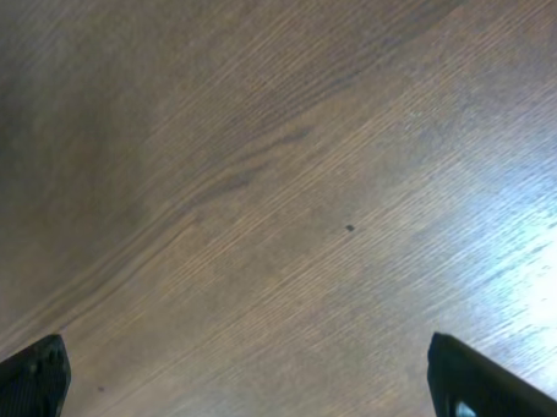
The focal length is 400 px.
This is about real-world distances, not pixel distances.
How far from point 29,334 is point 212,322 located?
156 millimetres

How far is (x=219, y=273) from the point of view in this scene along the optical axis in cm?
28.6

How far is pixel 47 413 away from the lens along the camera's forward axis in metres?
0.082

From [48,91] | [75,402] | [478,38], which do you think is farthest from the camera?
[75,402]

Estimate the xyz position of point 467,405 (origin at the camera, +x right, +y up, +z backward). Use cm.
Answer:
(3.6, -3.8, -7.9)

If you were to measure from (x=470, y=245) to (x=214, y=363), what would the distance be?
7.77 inches

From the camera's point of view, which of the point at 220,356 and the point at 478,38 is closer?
the point at 478,38

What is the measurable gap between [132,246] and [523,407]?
267mm

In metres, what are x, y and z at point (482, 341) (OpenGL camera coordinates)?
(0.135, -0.089, -0.277)

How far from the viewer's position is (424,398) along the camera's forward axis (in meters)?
0.284

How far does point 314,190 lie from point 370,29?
10.9 cm

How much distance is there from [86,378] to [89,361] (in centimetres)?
1.5

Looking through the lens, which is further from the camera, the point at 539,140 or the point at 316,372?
the point at 316,372

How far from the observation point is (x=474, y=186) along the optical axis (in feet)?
0.876

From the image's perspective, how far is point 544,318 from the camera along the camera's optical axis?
0.272 metres

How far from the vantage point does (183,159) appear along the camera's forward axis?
280 mm

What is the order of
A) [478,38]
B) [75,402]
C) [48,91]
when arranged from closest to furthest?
[478,38] → [48,91] → [75,402]

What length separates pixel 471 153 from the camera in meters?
0.265

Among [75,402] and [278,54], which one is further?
[75,402]

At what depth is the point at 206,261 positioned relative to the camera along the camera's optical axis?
0.286 meters

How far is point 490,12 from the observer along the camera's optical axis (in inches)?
10.05

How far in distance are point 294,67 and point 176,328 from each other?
0.675 feet

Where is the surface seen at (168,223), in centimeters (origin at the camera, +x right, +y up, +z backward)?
(-8.1, -1.1, -28.5)
